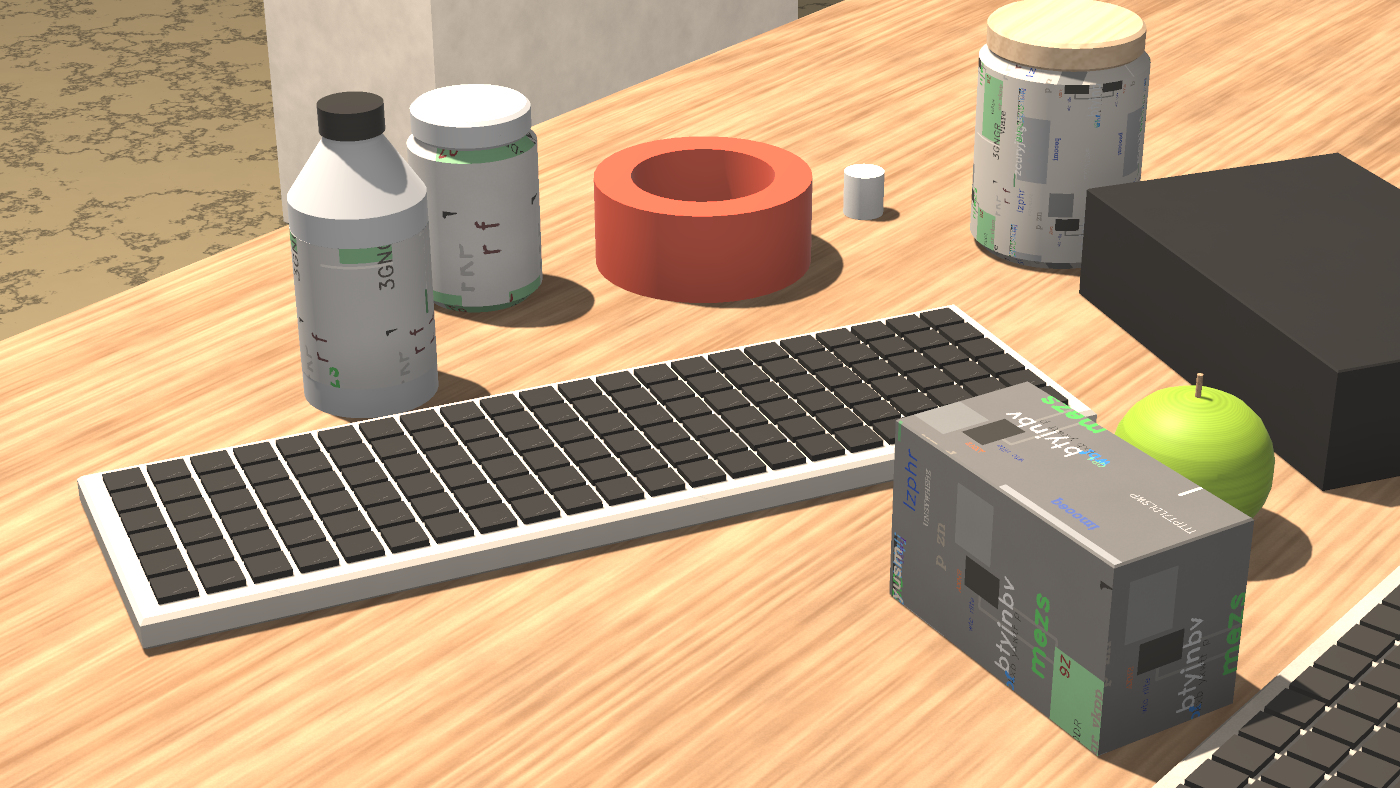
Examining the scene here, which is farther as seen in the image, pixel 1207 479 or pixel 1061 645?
pixel 1207 479

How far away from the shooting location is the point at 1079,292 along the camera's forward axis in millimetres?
1207

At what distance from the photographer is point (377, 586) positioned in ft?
3.090

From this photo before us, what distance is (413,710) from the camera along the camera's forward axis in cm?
87.4

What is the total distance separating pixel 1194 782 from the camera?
80.4 centimetres

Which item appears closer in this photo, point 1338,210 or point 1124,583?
point 1124,583

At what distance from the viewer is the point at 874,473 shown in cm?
102.3

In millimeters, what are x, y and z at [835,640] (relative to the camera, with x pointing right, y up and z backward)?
(53, -97, -916)

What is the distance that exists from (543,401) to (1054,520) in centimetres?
30.4

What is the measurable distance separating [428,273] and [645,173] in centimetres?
20.6

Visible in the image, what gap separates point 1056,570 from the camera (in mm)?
840

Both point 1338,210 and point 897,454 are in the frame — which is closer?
point 897,454

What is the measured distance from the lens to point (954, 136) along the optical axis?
1.416 meters

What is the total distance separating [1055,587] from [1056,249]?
1.360 ft

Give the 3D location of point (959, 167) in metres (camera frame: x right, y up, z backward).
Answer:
(0.152, 0.133, -1.370)

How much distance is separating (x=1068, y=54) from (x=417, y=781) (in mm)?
547

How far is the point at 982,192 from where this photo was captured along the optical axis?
1242 mm
